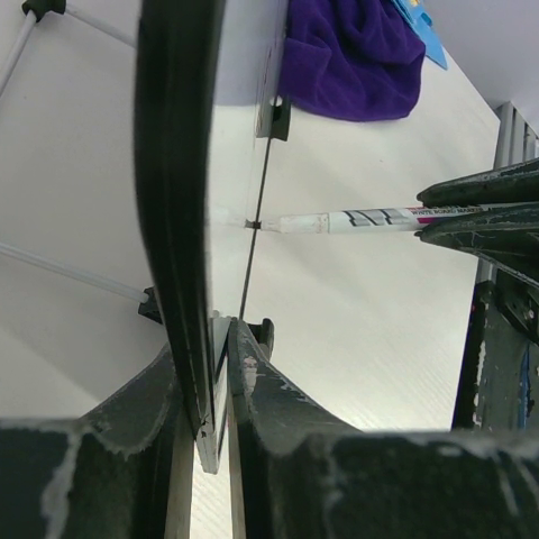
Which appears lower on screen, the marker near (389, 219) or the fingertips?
the fingertips

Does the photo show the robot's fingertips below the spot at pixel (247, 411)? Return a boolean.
false

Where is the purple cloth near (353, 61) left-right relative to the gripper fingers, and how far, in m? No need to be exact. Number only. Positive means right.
0.12

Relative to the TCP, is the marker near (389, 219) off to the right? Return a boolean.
true

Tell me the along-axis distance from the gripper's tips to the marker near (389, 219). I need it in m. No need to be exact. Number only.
0.06

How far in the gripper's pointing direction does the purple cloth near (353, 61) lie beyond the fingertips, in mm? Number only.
327

